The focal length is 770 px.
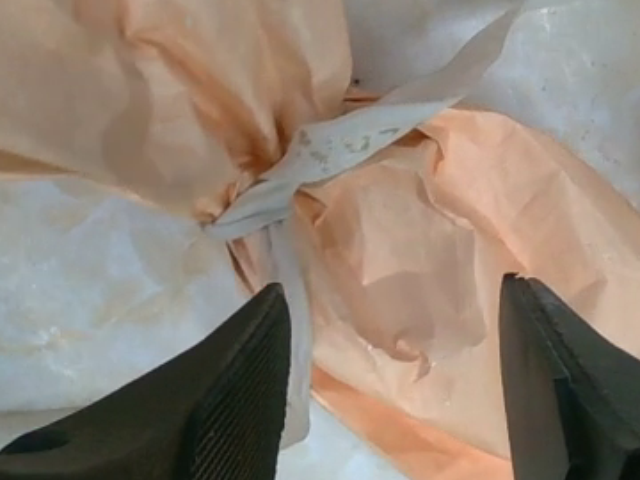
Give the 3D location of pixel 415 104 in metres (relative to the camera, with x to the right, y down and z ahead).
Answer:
(0.022, -0.031, 0.175)

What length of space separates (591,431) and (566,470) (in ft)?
0.046

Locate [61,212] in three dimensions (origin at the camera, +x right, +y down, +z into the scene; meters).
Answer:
(-0.077, -0.009, 0.241)

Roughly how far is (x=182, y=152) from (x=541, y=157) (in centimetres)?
9.3

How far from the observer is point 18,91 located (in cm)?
14.5

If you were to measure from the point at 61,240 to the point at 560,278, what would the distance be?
0.150 metres

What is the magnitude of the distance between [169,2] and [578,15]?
0.143 m

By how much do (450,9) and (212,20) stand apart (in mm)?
100

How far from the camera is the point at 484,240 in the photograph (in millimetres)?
200

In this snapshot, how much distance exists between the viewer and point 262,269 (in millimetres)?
187

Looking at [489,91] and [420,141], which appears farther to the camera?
[489,91]

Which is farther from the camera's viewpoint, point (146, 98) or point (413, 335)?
point (413, 335)

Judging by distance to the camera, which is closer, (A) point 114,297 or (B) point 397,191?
(B) point 397,191

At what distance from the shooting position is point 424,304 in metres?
0.194

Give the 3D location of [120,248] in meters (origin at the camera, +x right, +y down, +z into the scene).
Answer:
(-0.061, 0.002, 0.247)

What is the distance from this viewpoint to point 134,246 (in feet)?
0.811

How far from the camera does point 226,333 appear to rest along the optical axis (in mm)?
119

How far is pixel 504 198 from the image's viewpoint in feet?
0.662

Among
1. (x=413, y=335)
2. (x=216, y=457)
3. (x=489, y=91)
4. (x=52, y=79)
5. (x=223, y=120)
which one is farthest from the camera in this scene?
(x=489, y=91)

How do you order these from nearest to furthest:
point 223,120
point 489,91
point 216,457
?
point 216,457
point 223,120
point 489,91

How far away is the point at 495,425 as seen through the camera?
20.9cm

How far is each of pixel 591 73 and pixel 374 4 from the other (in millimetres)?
77

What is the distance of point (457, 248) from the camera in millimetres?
196
